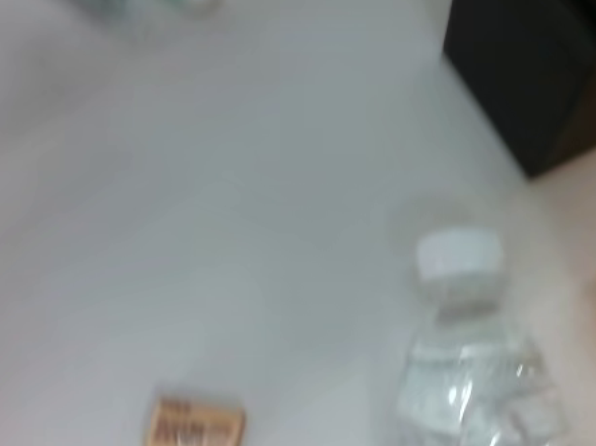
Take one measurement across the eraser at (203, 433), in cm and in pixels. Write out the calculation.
Physical size ≈ 3.4 cm
Opposite edges: (146, 424), (240, 439)
Size in the image = √((240 - 146)² + (439 - 424)²) = 95 px
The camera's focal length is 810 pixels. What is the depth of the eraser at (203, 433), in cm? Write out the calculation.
Distance = focal length × physical size / size in the image = 810 × 3.4 / 95 = 29.0 cm
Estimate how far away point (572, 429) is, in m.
0.304
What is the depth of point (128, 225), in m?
0.324
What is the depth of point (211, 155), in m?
0.335
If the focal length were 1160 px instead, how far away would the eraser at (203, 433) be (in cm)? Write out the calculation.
Distance = focal length × physical size / size in the image = 1160 × 3.4 / 95 = 41.5 cm
